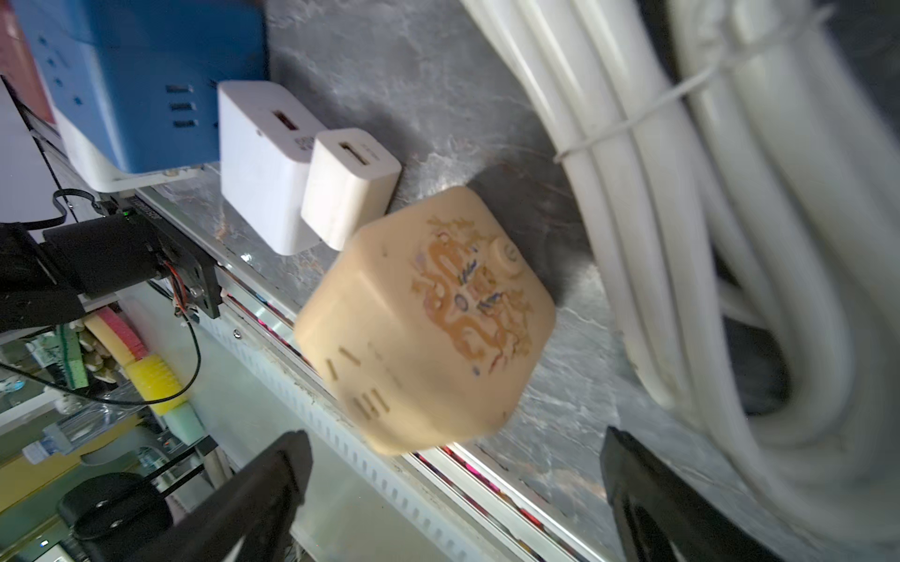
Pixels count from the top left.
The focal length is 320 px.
What offset, measured in the gripper's frame, separates the fingertips from the small white charger located at column 348, row 188? Answer in a sentence. -> 3.6 cm left, 6.5 cm up and 4.6 cm forward to get there.
Estimate the gripper-frame move that brings the fingertips to the cream cube-shaped plastic plug located at column 423, row 321. Reply in plain English. -> 0.7 cm left, 4.7 cm up and 0.3 cm back in the hand's frame.
